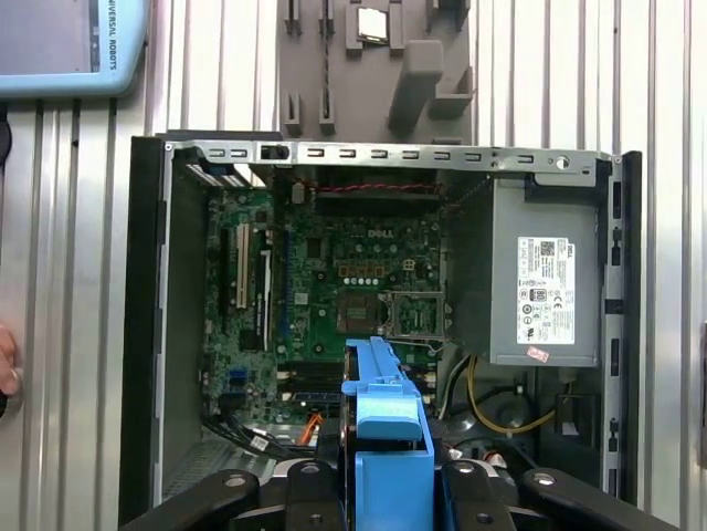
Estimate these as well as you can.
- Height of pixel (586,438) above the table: 16.0 centimeters.
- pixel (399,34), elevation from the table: 1.7 centimeters.
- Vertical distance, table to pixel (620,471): 17.1 centimeters.
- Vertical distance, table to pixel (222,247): 2.7 centimeters.
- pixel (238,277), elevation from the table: 3.6 centimeters.
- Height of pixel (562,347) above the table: 16.2 centimeters.
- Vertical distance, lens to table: 47.9 centimeters.
